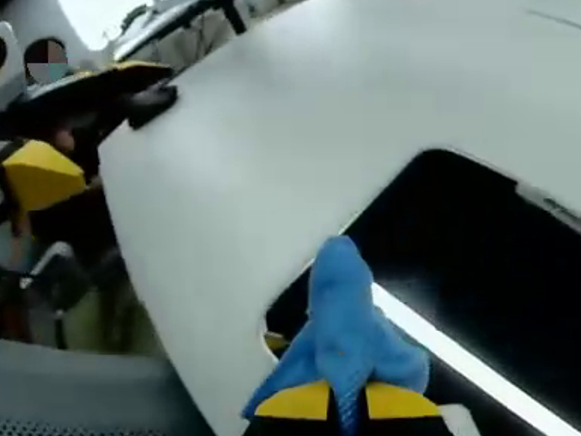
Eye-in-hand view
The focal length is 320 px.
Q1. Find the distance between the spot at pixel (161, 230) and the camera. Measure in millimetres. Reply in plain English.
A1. Roughly 257 millimetres.

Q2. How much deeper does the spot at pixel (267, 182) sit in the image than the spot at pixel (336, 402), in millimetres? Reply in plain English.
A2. Roughly 148 millimetres.

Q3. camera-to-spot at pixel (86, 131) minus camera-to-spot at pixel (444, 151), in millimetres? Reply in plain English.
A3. About 34 millimetres.

